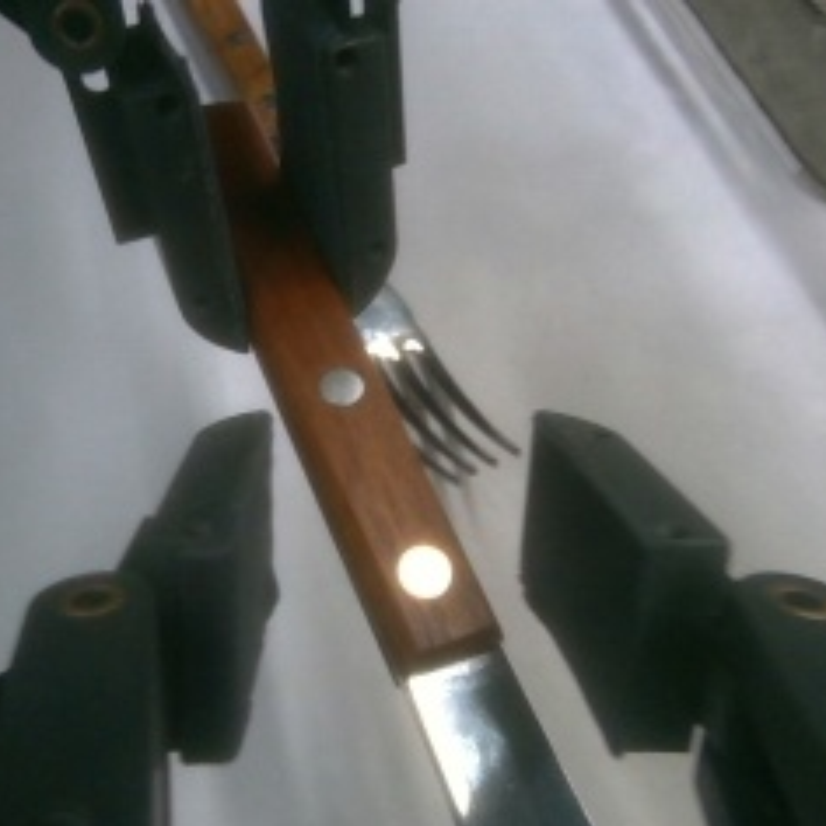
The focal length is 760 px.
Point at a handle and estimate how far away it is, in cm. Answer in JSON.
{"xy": [407, 565], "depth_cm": 8.9}
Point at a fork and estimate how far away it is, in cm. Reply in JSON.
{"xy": [428, 393], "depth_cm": 17.7}
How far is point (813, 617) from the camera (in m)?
0.063
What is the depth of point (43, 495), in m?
0.157
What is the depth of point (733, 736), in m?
0.064
